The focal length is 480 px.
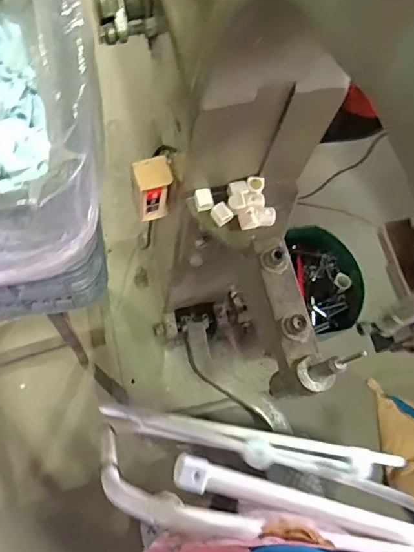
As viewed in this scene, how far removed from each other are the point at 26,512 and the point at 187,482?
110.1cm

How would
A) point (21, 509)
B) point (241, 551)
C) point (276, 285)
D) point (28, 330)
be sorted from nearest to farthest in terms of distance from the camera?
point (241, 551) → point (276, 285) → point (21, 509) → point (28, 330)

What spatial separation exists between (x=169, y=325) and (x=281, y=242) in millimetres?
732

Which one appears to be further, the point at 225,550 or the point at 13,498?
the point at 13,498

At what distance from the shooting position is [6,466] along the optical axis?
129.1 cm

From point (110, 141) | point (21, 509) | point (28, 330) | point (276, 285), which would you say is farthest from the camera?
point (110, 141)

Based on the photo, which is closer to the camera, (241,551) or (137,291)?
(241,551)

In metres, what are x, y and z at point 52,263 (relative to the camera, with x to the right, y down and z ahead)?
(-0.183, -0.015, 0.553)

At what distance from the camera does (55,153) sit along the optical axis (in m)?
0.429

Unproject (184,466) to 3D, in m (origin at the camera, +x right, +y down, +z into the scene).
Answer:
(-0.019, 0.146, 0.380)

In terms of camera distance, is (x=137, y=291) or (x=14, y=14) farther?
(x=137, y=291)

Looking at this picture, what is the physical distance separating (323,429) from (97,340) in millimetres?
714

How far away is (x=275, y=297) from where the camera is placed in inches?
22.10

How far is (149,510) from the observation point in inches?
15.22

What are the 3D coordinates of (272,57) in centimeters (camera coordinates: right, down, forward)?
(5.6, -19.2, 42.7)

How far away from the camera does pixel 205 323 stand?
1295 millimetres

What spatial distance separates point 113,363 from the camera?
1396 mm

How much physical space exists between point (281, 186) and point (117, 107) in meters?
1.258

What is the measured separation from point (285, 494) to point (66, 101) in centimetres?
39.5

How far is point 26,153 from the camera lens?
0.544 meters

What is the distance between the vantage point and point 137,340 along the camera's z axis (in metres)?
1.377

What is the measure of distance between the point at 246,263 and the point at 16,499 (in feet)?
3.488

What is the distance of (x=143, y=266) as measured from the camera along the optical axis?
56.79 inches
